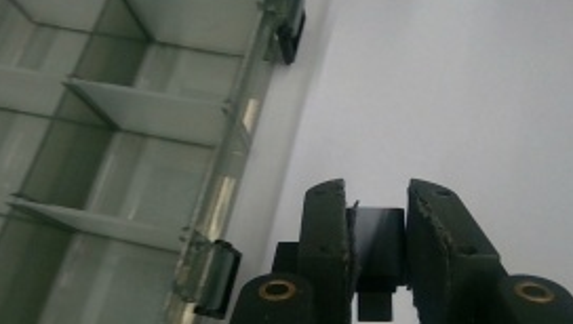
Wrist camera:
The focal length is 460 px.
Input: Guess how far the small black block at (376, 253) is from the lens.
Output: Looks like 8.7 cm.
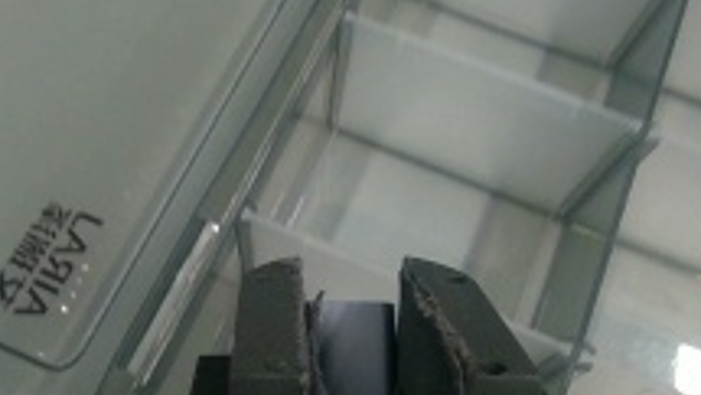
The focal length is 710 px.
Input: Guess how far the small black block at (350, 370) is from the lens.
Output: Looks like 8.8 cm.
